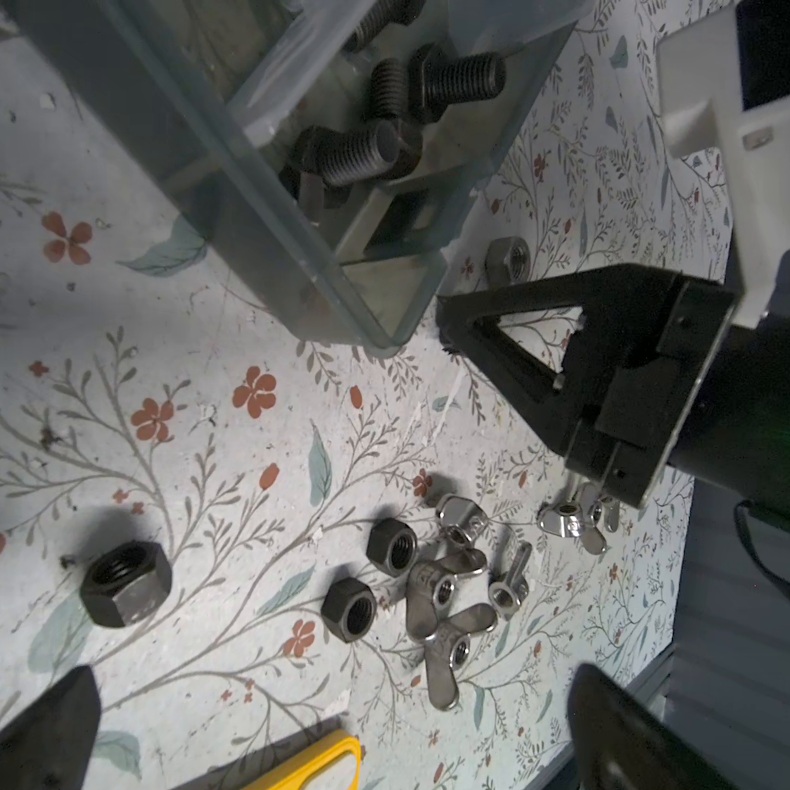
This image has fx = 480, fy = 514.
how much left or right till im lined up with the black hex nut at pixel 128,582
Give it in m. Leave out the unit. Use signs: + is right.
-0.052
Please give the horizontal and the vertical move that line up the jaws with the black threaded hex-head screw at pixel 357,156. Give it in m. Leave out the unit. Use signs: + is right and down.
[+0.009, -0.091]
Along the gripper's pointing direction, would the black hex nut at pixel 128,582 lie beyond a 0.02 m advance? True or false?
True
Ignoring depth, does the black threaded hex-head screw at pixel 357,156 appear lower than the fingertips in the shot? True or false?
False
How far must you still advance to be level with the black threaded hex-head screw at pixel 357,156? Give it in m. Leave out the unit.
0.100
